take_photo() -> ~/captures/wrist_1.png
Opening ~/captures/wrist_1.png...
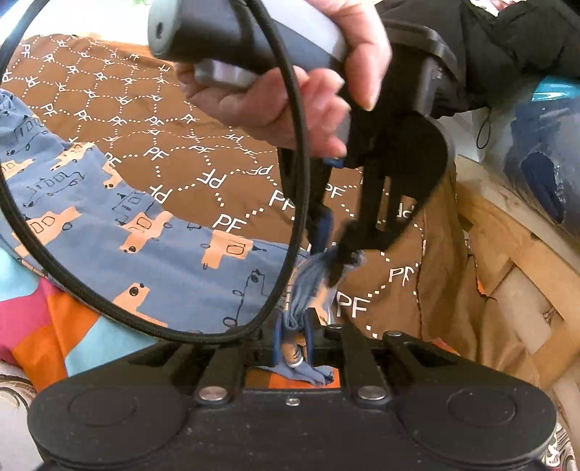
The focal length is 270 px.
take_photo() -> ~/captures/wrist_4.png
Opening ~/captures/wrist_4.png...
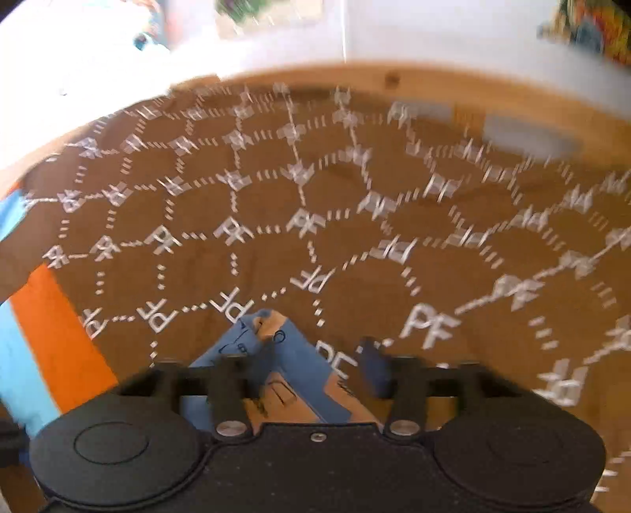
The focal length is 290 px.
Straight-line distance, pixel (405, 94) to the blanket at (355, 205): 19.5 cm.
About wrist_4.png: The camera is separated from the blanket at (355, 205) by 28.6 cm.
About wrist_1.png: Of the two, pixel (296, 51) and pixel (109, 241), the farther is pixel (109, 241).
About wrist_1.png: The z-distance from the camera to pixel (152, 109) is 41.6 cm.
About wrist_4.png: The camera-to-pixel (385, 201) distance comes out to 28.0 cm.
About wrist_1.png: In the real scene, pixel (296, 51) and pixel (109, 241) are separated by 20.9 cm, point to point.
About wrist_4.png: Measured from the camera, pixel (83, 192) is 25.9 cm away.
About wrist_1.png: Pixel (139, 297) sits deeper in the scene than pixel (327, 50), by 7.8 cm.
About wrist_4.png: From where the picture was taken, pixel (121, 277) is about 23.5 cm away.
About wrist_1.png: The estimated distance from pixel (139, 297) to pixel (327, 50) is 18.4 cm.
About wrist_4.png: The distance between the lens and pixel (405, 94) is 33.2 cm.
